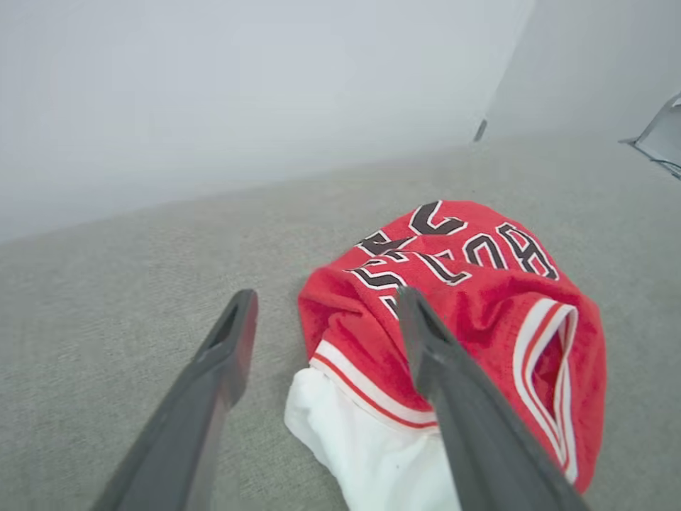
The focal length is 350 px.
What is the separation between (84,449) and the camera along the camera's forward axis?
19.7 cm

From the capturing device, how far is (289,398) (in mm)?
227

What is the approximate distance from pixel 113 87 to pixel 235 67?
0.420 feet

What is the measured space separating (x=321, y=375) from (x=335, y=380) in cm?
1.0

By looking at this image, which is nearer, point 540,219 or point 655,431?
point 655,431

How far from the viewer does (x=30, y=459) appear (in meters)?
0.190

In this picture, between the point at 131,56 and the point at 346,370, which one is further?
the point at 131,56

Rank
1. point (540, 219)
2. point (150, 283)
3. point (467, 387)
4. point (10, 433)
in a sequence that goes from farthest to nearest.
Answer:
point (540, 219), point (150, 283), point (10, 433), point (467, 387)

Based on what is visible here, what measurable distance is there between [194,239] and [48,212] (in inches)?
9.53

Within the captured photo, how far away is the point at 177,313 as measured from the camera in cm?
26.3

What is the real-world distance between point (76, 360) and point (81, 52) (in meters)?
0.284

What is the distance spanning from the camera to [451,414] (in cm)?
6.8

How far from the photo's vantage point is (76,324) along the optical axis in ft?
0.822

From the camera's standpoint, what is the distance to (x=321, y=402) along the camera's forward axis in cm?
22.4

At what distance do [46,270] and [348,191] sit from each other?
295 millimetres

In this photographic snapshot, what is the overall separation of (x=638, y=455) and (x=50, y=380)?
40.0 centimetres

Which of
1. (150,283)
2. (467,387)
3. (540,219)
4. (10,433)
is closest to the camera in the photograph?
(467,387)

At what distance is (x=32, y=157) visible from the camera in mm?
355

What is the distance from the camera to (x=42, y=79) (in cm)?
30.9

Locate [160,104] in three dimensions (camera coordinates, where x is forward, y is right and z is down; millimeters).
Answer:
(374, -202, -169)

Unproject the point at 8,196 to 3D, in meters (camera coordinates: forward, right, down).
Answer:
(0.370, -0.382, -0.068)

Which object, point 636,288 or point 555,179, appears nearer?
point 636,288

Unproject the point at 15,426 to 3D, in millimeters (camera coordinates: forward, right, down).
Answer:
(201, -201, 106)
